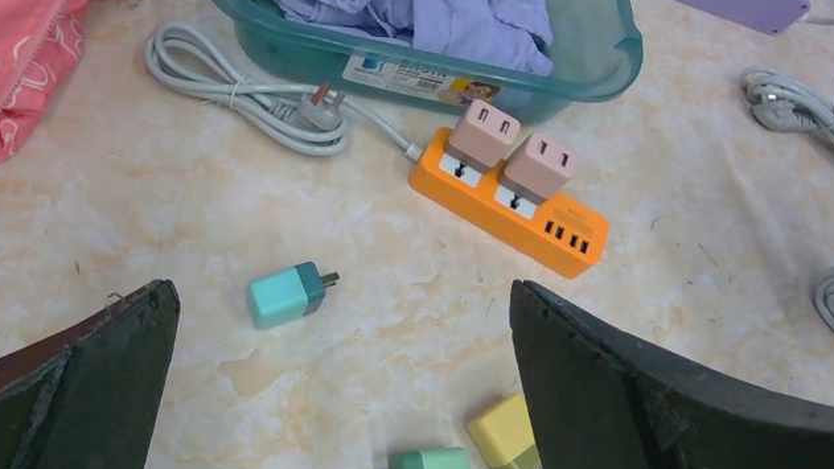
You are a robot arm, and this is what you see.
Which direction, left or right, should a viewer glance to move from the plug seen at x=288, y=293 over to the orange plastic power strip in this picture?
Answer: Right
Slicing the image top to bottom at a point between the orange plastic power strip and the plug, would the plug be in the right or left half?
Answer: Left
